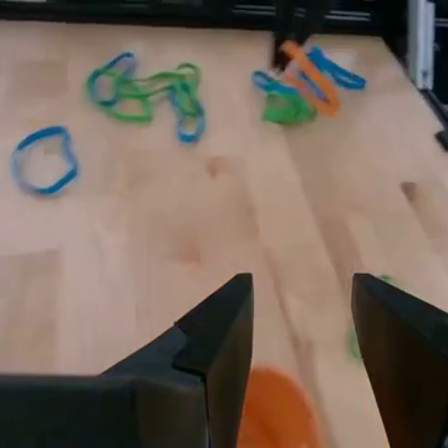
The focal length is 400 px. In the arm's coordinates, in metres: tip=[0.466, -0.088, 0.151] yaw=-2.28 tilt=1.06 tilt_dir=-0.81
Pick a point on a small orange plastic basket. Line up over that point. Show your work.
Small orange plastic basket: pixel (278, 423)
Spot straight below the gripper: (239, 435)
Error right in the picture ≈ 0.016 m
Error up in the picture ≈ -0.001 m
Picture right, in the arm's axes = (cos(yaw), sin(yaw)) = (cos(-2.28), sin(-2.28)) = (-0.651, -0.759)
Picture up, in the arm's axes = (-sin(yaw), cos(yaw)) = (0.759, -0.651)
Move = error right × picture right + error up × picture up = 0.016 × (-0.651, -0.759) + (-0.001) × (0.759, -0.651) = (-0.011, -0.011) m
Target = tip + move = (0.466, -0.088) + (-0.011, -0.011) = (0.455, -0.099) m
Distance to move = √((-0.011)² + (-0.011)²) = 0.016 m
Lined up to begin with (within 0.02 m)? 0.016 < 0.02, so yes
